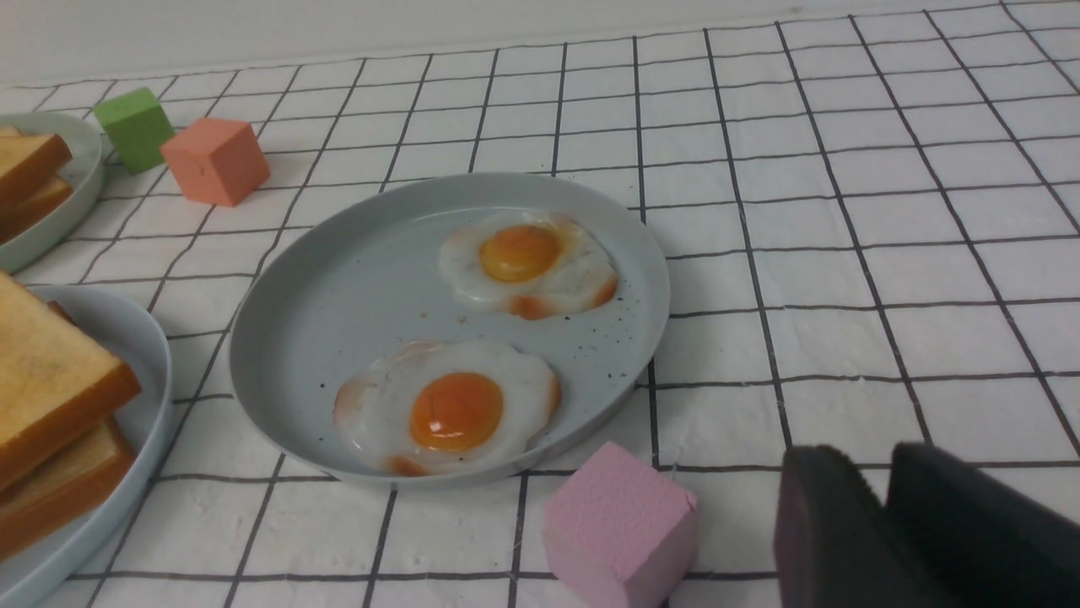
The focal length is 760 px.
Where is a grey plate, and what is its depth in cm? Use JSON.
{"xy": [350, 296], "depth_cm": 36.2}
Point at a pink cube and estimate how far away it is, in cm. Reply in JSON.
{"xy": [620, 512], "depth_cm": 22.3}
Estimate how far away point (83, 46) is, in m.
0.574
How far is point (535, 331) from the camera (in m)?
0.330
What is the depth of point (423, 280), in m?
0.363
